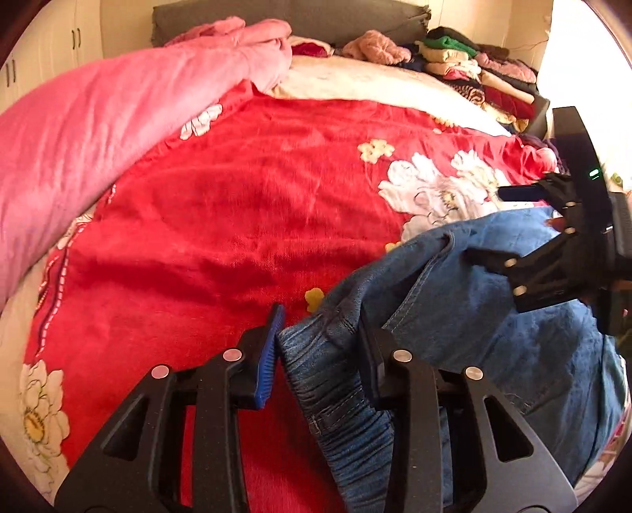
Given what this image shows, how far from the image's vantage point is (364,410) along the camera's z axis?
0.087 m

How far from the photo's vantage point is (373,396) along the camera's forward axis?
0.064m

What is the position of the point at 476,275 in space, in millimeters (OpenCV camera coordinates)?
(124, 18, 156)

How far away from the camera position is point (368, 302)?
4.80 inches

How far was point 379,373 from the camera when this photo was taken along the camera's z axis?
0.069m

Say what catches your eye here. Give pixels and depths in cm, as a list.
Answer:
- blue jeans [494,355]: 11.7 cm

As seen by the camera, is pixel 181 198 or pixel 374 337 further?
pixel 181 198

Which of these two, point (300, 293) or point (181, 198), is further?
point (181, 198)

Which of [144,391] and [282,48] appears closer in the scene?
[144,391]

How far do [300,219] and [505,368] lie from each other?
185 mm

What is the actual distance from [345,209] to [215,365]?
15.3cm

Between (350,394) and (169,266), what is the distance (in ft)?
0.460

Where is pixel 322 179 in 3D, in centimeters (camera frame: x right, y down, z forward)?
(0.6, -6.2, 20.2)

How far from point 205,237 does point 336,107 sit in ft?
1.007

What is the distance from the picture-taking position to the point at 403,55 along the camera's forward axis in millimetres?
1077

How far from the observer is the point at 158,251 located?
0.493 feet

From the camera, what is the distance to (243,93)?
357 mm

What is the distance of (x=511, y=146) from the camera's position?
33.0cm
